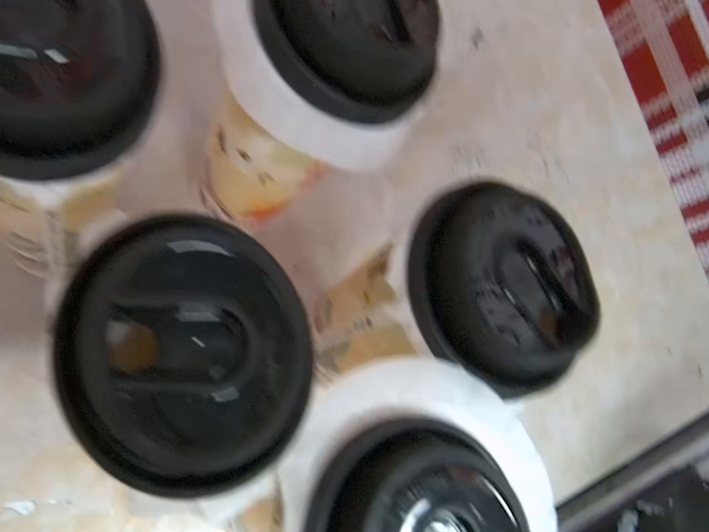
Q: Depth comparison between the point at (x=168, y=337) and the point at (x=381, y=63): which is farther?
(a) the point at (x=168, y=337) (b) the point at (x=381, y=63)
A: b
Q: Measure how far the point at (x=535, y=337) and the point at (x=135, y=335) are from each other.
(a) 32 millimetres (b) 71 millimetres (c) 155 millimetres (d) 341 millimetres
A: c
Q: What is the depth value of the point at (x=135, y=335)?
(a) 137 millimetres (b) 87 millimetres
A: a
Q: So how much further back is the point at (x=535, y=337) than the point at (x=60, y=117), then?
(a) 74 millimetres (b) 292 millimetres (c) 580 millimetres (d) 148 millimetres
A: a
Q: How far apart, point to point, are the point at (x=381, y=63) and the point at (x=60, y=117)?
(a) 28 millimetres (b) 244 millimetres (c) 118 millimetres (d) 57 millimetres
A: c
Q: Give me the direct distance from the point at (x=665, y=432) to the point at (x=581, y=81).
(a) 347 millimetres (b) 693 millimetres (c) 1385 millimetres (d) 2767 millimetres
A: a
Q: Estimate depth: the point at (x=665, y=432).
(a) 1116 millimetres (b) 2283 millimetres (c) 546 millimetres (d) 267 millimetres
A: c
